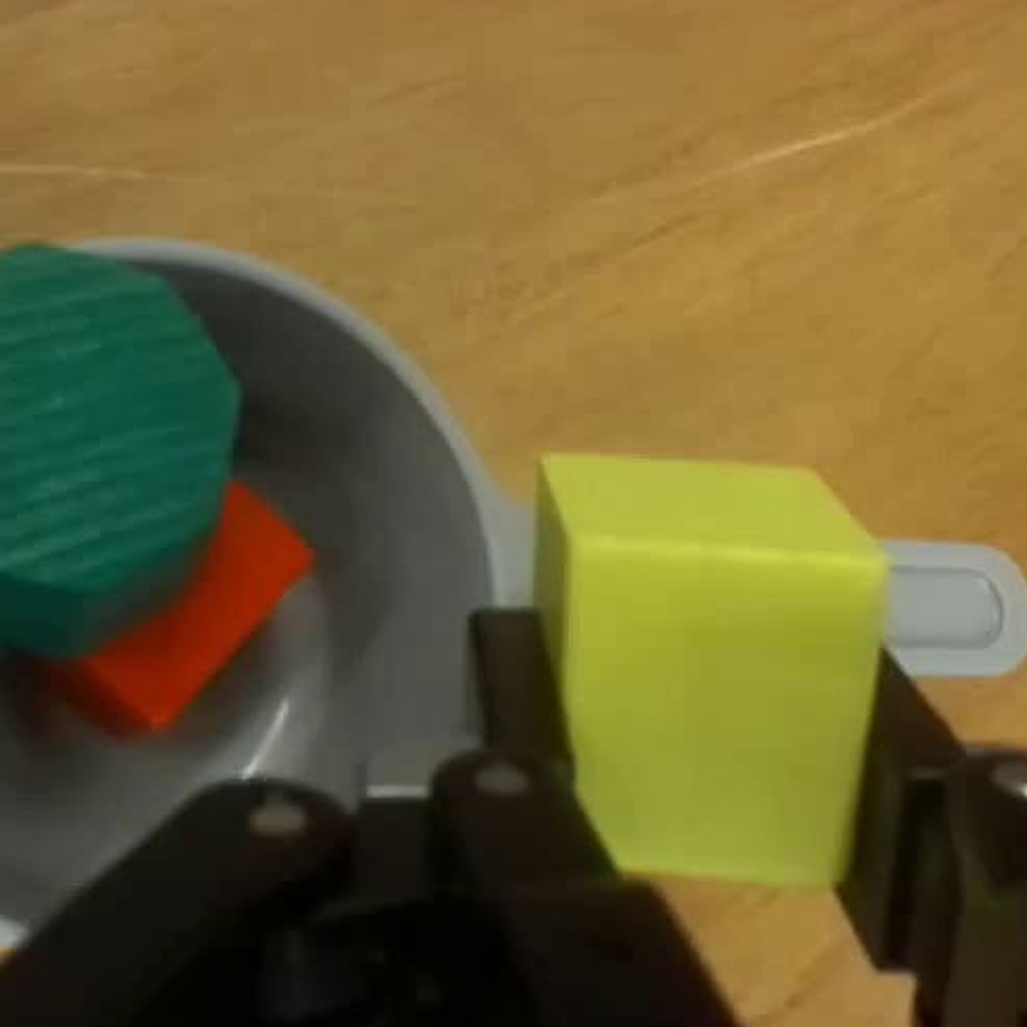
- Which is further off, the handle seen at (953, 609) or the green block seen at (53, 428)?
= handle
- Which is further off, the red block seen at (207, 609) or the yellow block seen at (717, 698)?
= red block
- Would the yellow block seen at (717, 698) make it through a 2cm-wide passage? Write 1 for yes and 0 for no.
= 0
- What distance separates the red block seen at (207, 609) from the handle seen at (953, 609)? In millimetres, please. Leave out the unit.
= 105
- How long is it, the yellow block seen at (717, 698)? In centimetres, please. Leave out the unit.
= 4.4
